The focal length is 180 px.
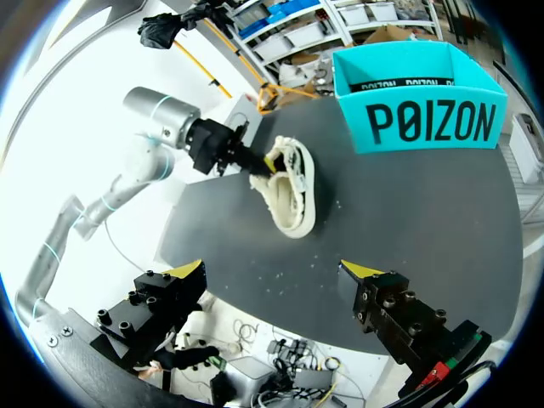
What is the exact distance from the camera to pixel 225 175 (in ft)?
2.05

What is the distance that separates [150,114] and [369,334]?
1.795 feet

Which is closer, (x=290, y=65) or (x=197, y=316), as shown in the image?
(x=197, y=316)

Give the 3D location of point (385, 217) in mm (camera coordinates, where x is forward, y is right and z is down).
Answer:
(276, 200, 28)

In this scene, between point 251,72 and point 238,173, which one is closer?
point 238,173

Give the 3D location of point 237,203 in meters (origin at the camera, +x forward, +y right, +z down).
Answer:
(0.518, -0.104, 0.006)

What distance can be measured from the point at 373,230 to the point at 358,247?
0.04m

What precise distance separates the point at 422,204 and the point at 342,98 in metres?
0.24

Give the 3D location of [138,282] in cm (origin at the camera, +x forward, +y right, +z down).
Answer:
(6.2, -6.5, 3.9)

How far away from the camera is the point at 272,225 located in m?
0.41

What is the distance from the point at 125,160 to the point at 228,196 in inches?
13.49

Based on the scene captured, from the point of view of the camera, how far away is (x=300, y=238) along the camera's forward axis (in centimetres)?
35.5

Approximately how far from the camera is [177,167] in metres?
0.65

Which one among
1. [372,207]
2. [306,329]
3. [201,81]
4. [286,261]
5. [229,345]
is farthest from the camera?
[201,81]

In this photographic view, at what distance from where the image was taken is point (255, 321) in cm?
105.8

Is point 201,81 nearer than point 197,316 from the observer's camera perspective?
No

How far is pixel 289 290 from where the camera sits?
0.31 metres

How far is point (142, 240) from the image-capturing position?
1.23 m

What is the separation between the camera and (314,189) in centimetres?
39.1

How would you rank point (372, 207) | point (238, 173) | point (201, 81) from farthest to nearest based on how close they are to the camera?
point (201, 81)
point (238, 173)
point (372, 207)

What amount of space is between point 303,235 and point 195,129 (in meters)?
0.28

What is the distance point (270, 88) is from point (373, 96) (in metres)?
2.21

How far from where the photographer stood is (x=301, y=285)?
306 millimetres
